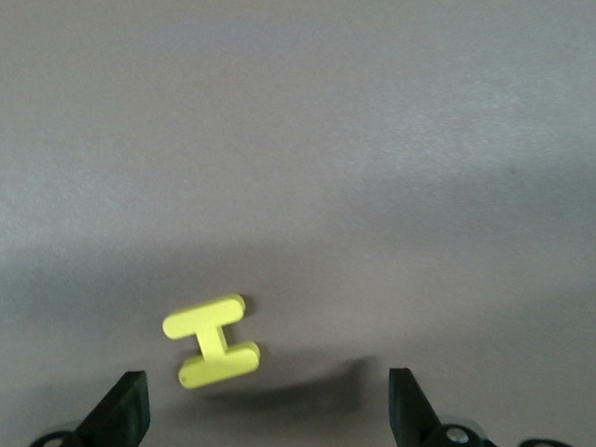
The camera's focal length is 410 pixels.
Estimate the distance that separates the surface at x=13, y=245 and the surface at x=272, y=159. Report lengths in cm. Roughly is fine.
11 centimeters
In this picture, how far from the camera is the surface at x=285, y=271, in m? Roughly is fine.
0.16 meters
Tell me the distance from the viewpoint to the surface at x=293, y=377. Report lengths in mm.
165 millimeters
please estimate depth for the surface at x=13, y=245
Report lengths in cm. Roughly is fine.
16 centimeters
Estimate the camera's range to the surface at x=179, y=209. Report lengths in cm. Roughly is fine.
16 centimeters
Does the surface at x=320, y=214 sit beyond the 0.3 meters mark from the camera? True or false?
False
